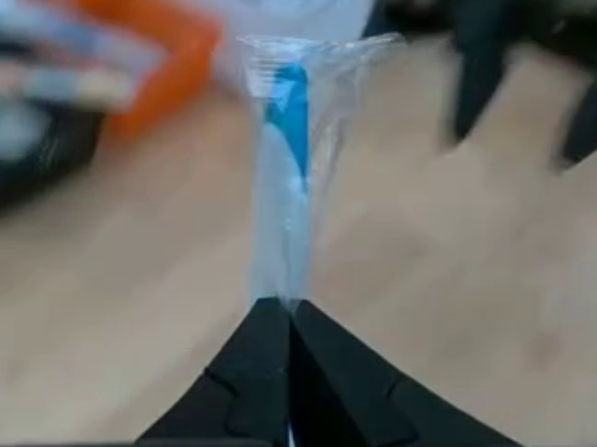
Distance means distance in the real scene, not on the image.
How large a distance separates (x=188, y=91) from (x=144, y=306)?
0.194 m

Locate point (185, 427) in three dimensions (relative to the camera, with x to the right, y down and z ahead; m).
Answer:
(-0.012, 0.021, 0.061)

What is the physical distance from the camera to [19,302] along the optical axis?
32.2 cm

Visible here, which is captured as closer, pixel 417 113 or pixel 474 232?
pixel 474 232

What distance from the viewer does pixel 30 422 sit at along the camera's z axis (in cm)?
28.1

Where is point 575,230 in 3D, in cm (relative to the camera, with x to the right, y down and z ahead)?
(18.6, 0.5, 42.9)

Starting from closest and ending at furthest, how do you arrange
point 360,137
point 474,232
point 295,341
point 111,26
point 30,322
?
1. point 295,341
2. point 30,322
3. point 474,232
4. point 360,137
5. point 111,26

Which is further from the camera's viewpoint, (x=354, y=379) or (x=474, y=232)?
(x=474, y=232)

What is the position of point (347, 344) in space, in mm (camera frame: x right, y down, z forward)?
(7, 17, 86)

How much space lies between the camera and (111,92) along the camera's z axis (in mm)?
357

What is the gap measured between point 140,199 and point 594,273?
0.973ft

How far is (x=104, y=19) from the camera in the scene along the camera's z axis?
0.506 meters

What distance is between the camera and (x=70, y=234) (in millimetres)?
359

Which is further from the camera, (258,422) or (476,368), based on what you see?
(476,368)

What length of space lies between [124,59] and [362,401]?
0.409 meters

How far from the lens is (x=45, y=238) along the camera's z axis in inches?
13.94

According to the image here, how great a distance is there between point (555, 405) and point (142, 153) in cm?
29.9

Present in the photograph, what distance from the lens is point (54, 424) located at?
282mm

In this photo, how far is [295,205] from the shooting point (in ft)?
0.335

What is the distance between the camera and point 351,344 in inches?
3.40

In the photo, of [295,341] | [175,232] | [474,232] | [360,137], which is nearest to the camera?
[295,341]

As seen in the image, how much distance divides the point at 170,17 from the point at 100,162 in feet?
0.472

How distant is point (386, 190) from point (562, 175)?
0.460 feet
